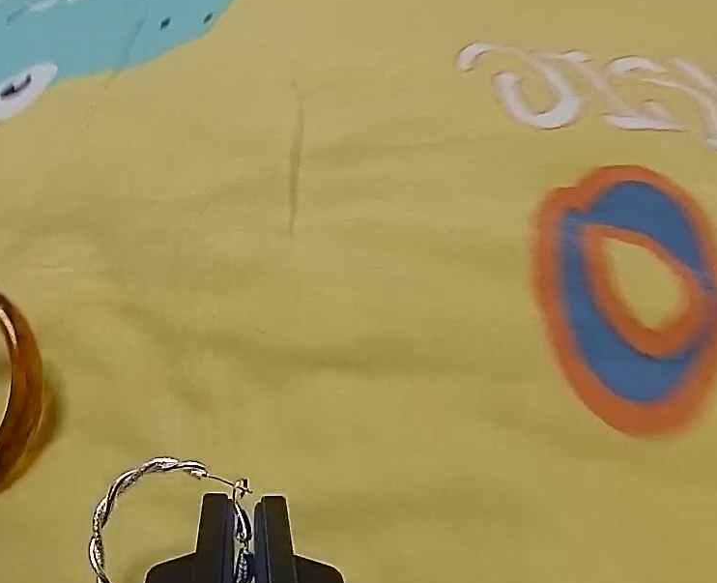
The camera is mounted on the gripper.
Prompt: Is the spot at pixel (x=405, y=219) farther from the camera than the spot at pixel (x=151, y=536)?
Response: yes

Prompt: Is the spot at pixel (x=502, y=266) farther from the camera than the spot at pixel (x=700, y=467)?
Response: yes

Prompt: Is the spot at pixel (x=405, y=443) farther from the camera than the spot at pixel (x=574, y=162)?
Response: no

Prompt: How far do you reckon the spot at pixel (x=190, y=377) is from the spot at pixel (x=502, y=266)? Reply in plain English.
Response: From the spot at pixel (x=190, y=377) to the spot at pixel (x=502, y=266) it is 110 mm.

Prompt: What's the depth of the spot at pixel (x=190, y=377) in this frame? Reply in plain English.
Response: The spot at pixel (x=190, y=377) appears at a camera distance of 178 mm.

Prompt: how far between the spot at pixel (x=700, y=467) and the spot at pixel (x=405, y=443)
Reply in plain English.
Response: The 3D distance between the spot at pixel (x=700, y=467) and the spot at pixel (x=405, y=443) comes to 90 mm.

